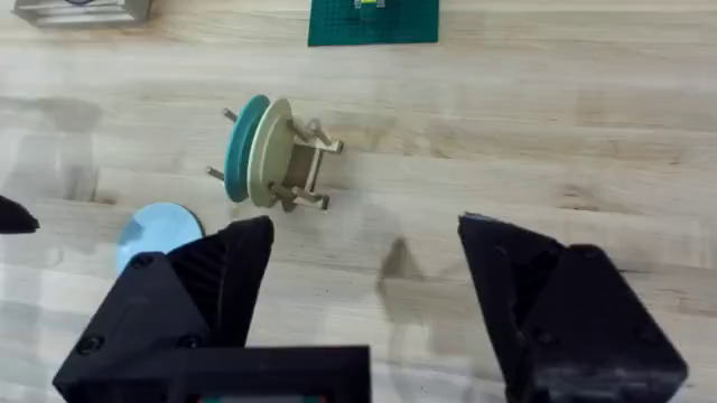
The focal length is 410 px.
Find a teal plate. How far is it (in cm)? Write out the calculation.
Location: (252, 112)
Edges: (231, 199), (255, 96)
Apparent span = sqrt((255 - 231)^2 + (199 - 96)^2) = 106 px
True span: about 10.3 cm
Distance from the camera = focal length * true span / apparent span = 410 * 10.3 / 106 = 39.8 cm
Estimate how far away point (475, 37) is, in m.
0.481
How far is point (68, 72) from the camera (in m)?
0.580
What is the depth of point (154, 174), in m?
0.523
